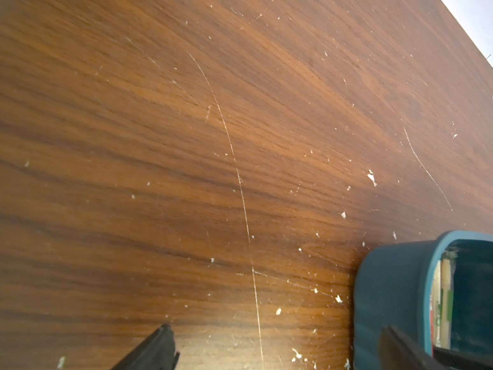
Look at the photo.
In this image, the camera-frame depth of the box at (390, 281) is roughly one hundred forty-eight millimetres.
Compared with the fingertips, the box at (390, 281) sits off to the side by seventy-nine millimetres to the right.
